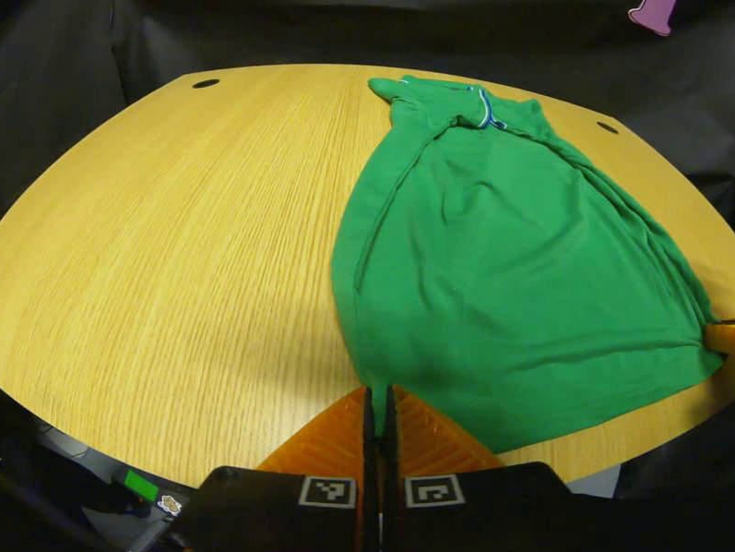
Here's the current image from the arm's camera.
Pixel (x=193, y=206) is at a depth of 192 millimeters.
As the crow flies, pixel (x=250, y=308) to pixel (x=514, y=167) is 265 millimeters.
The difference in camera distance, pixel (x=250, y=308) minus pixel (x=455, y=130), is -118 millimeters.
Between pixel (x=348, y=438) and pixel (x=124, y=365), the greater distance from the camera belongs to pixel (x=124, y=365).
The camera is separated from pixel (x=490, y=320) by 154 millimeters.
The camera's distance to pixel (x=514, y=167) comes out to 243 millimeters.
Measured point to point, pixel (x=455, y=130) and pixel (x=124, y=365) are 367 millimeters apart.
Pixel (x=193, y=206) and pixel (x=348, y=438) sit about 205 millimeters from each other.
